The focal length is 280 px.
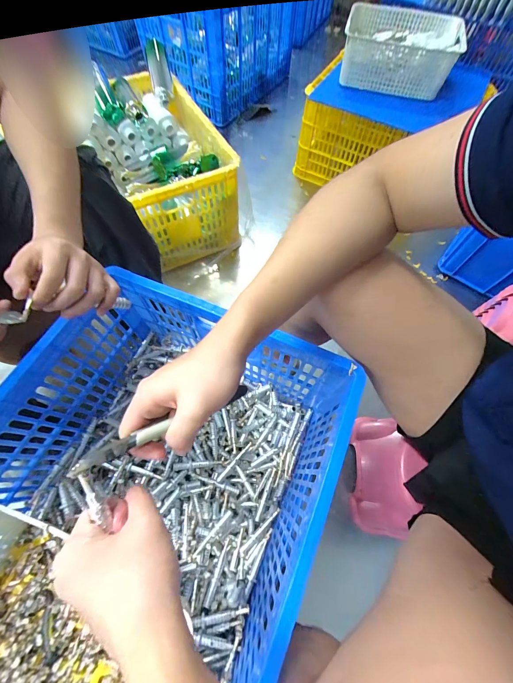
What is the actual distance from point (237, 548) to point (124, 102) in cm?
118.9

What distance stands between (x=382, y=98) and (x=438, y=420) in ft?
2.544

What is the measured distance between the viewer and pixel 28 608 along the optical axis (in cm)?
41.2

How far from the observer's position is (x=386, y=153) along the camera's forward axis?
28.6cm

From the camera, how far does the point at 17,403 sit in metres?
0.407

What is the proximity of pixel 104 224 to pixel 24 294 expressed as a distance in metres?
0.294

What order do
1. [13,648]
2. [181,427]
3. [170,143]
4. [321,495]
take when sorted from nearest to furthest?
1. [181,427]
2. [321,495]
3. [13,648]
4. [170,143]

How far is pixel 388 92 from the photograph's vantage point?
0.669 meters

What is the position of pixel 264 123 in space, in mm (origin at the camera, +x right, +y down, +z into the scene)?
(38, -1012, 1290)

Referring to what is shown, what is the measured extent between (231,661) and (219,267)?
0.925m

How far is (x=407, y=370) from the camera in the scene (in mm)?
379

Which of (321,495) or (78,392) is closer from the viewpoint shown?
(321,495)

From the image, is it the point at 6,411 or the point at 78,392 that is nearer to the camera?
the point at 6,411

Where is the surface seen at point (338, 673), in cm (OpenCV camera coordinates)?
(7.0, 28.3, 23.6)

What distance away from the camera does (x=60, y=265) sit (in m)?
0.284

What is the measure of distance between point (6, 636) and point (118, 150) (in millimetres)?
1120

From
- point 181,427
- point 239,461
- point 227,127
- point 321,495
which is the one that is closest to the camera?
point 181,427

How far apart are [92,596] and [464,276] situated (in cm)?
120.8

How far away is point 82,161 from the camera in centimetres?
43.9

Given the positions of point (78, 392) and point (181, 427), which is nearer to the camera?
point (181, 427)

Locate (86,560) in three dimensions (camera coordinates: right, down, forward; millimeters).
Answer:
(-121, 156, 198)

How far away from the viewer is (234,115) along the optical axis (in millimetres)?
1180

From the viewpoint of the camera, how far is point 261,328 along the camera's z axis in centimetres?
27.0
